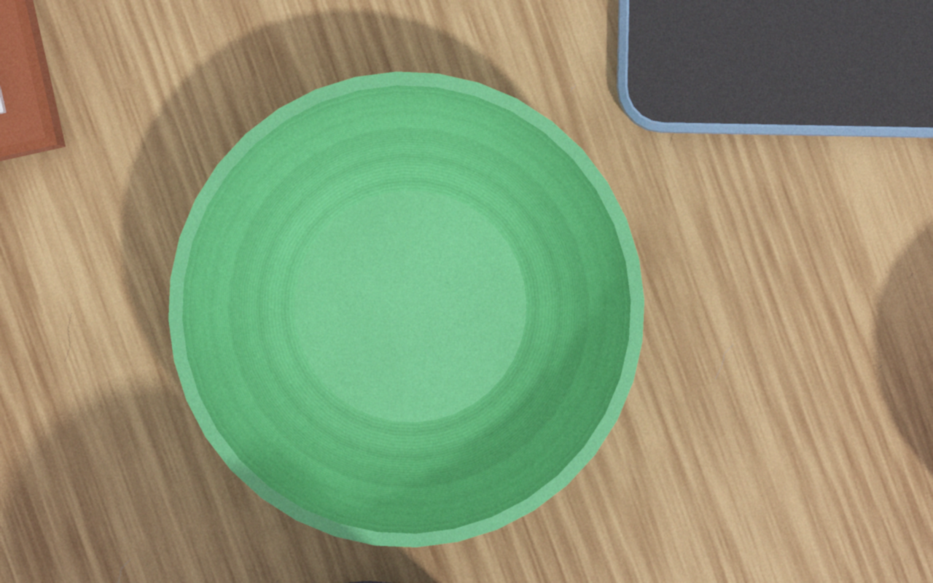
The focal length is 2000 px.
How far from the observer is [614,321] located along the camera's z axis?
45.0 centimetres

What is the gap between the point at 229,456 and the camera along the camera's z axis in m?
0.442

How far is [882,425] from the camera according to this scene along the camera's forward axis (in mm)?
477

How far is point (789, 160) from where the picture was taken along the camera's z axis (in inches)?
18.75

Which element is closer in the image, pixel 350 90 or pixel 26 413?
pixel 350 90

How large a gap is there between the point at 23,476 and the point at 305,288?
8.1cm

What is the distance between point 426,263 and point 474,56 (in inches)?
1.99

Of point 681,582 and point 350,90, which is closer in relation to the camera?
point 350,90

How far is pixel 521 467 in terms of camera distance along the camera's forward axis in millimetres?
455

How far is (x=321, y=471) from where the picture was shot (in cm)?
45.9

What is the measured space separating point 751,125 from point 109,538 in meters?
0.181

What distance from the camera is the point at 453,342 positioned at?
0.473 meters

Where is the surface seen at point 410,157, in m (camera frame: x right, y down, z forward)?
(-0.013, -0.031, 0.466)

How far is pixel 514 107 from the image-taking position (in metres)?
0.441

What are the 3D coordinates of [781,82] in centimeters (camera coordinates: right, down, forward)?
(7.3, -4.9, 46.8)

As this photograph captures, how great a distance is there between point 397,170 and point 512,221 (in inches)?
1.16

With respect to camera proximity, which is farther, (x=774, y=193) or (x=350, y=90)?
(x=774, y=193)
